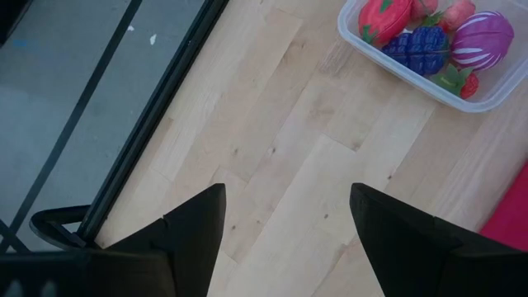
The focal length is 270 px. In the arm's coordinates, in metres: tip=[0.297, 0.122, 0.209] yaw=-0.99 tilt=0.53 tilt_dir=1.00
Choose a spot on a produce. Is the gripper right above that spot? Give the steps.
Produce: at (484, 34)
Spot straight below the gripper: (318, 190)
Offset right in the picture ≈ 0.161 m
Offset up in the picture ≈ 0.145 m
Picture right, in the arm's axes = (cos(yaw), sin(yaw)) = (cos(-0.99), sin(-0.99)) = (0.549, -0.836)
Picture up, in the arm's axes = (-sin(yaw), cos(yaw)) = (0.836, 0.549)
Move = offset right · picture right + offset up · picture up = 0.161 · (0.549, -0.836) + 0.145 · (0.836, 0.549) = (0.210, -0.055) m
New position = tip + move = (0.297, 0.122) + (0.210, -0.055) = (0.507, 0.067) m
Length of the move = √(0.210² + (-0.055)²) = 0.217 m
Lined up (within 0.02 m)? 0.217 ≥ 0.02, so no
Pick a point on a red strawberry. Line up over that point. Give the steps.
Red strawberry: at (470, 87)
Spot straight below the gripper: (318, 190)
Offset right in the picture ≈ 0.155 m
Offset up in the picture ≈ 0.102 m
Picture right, in the arm's axes = (cos(yaw), sin(yaw)) = (cos(-0.99), sin(-0.99)) = (0.549, -0.836)
Picture up, in the arm's axes = (-sin(yaw), cos(yaw)) = (0.836, 0.549)
Move = offset right · picture right + offset up · picture up = 0.155 · (0.549, -0.836) + 0.102 · (0.836, 0.549) = (0.170, -0.074) m
New position = tip + move = (0.297, 0.122) + (0.170, -0.074) = (0.467, 0.048) m
Length of the move = √(0.170² + (-0.074)²) = 0.185 m
Lined up before moving (within 0.02 m)? 0.185 ≥ 0.02, so no
